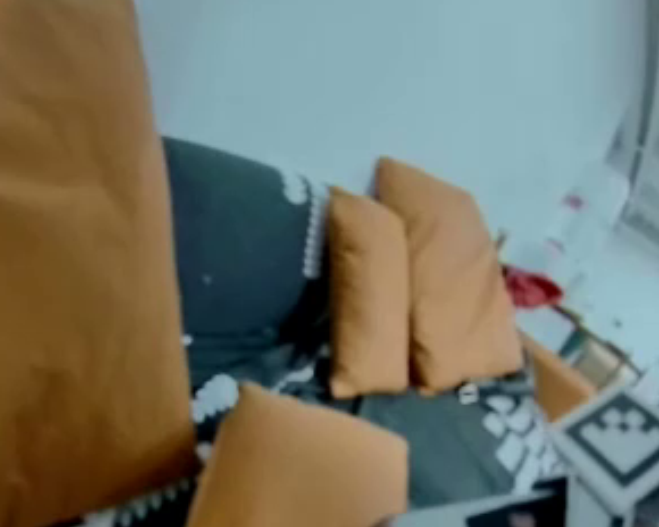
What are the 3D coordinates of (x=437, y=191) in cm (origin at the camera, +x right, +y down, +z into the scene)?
(24.6, -16.9, 83.0)

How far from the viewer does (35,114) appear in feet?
0.640

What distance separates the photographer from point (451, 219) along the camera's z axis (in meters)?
0.815

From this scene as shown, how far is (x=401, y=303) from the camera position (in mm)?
623

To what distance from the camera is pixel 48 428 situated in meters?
0.146

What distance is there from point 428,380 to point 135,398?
0.589 metres

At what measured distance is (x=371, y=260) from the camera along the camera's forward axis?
1.964 ft

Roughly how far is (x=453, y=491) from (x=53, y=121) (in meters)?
0.619

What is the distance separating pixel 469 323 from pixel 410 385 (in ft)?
0.644

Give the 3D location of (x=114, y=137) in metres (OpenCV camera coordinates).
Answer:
(-0.154, -0.107, 0.240)

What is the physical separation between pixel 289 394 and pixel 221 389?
0.114 m

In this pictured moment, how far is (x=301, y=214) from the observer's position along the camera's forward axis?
0.607 m

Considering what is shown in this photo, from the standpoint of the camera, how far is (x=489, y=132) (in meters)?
1.044

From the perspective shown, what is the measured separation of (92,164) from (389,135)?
655mm

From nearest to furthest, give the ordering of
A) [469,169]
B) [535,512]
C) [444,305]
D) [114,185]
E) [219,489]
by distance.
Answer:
[535,512] < [219,489] < [114,185] < [444,305] < [469,169]

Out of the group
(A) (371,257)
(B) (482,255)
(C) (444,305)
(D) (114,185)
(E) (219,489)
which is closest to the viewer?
(E) (219,489)

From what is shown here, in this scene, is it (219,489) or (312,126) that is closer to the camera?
(219,489)

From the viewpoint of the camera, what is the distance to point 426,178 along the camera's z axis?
2.729ft

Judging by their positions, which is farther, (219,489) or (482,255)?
(482,255)

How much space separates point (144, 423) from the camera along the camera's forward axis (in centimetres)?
20.4

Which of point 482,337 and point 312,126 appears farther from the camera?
point 482,337

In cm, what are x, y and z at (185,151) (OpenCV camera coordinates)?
(-18.9, -16.4, 46.4)

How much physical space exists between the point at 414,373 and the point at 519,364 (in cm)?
34.8
